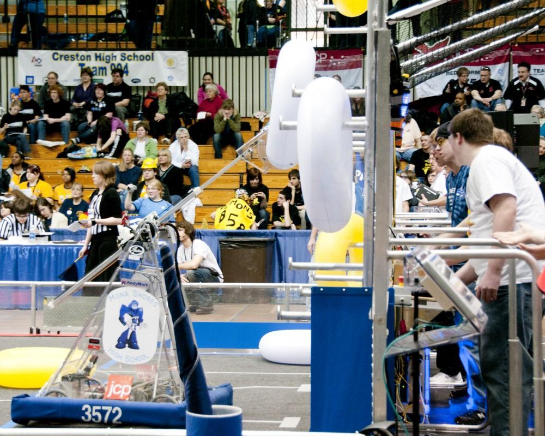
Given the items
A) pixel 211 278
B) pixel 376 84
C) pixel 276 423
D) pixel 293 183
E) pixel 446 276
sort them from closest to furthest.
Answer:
pixel 446 276, pixel 376 84, pixel 276 423, pixel 211 278, pixel 293 183

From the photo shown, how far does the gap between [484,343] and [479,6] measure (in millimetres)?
4932

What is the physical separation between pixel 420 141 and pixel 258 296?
21.8ft

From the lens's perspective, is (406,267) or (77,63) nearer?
(406,267)

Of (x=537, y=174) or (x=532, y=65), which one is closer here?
(x=537, y=174)

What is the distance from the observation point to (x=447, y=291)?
2.81m

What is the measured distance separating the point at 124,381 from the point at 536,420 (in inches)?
102

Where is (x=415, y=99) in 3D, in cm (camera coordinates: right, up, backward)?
(268, 222, -1571)

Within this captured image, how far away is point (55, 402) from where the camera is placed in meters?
4.73

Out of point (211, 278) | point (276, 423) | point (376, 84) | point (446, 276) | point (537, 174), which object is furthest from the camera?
point (211, 278)

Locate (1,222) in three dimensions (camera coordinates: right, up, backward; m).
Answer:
(-3.61, -0.07, -11.19)

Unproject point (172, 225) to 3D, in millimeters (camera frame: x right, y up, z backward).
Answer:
(-596, -45, -5004)

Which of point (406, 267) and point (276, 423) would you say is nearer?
point (406, 267)

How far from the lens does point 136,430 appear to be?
3188mm

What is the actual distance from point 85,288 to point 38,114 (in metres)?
9.70

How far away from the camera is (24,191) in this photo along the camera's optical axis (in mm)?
13336

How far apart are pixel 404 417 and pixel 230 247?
20.2 ft

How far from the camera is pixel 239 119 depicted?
15203 millimetres

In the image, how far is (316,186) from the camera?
3.57 metres

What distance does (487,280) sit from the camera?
3514 mm

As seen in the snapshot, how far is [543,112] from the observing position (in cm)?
1308

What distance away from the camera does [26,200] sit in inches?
437

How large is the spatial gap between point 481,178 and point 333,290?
0.81 meters
